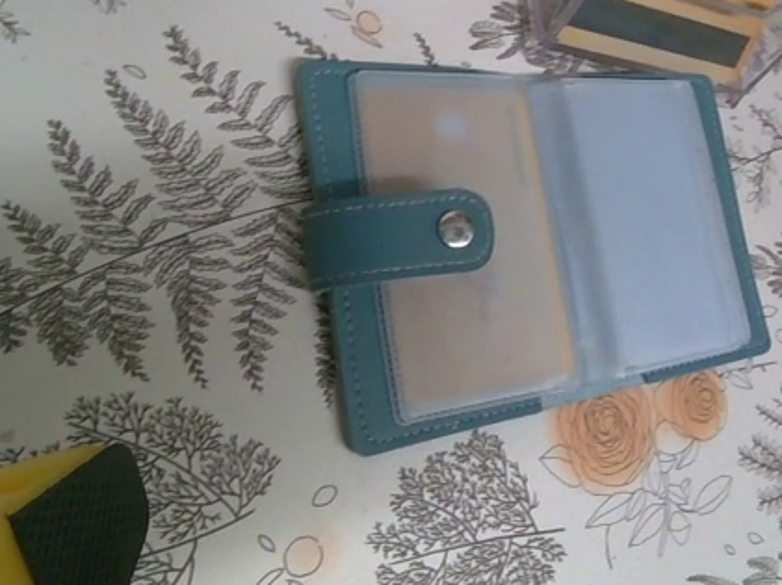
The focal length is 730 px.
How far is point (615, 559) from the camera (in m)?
0.21
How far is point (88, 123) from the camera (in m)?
0.17
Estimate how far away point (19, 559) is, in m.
0.07
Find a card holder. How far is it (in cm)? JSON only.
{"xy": [528, 247], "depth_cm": 21.1}
